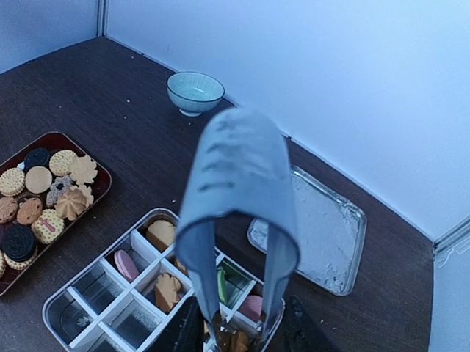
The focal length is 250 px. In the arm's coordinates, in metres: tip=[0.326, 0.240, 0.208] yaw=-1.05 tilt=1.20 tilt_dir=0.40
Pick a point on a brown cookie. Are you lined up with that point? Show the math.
Brown cookie: at (30, 210)
Spot straight below the gripper: (242, 307)
Gap right in the image ≈ -0.229 m
Gap up in the image ≈ 0.109 m
Image right, in the arm's axes = (cos(yaw), sin(yaw)) = (cos(-1.05), sin(-1.05)) = (0.498, -0.867)
Image up, in the arm's axes = (-sin(yaw), cos(yaw)) = (0.867, 0.498)
Move = gap right × image right + gap up × image up = -0.229 × (0.498, -0.867) + 0.109 × (0.867, 0.498) = (-0.020, 0.253) m
Goal = tip + move = (0.326, 0.240) + (-0.020, 0.253) = (0.306, 0.493) m
Distance to move = √((-0.020)² + 0.253²) = 0.254 m
Lined up (within 0.02 m)? 0.254 ≥ 0.02, so no
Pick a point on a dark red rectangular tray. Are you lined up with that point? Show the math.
Dark red rectangular tray: at (53, 141)
Spot straight below the gripper: (242, 307)
Gap right in the image ≈ -0.262 m
Gap up in the image ≈ 0.239 m
Image right, in the arm's axes = (cos(yaw), sin(yaw)) = (cos(-1.05), sin(-1.05)) = (0.498, -0.867)
Image up, in the arm's axes = (-sin(yaw), cos(yaw)) = (0.867, 0.498)
Move = gap right × image right + gap up × image up = -0.262 × (0.498, -0.867) + 0.239 × (0.867, 0.498) = (0.077, 0.346) m
Goal = tip + move = (0.326, 0.240) + (0.077, 0.346) = (0.403, 0.586) m
Distance to move = √(0.077² + 0.346²) = 0.354 m
Lined up (within 0.02 m)? 0.354 ≥ 0.02, so no
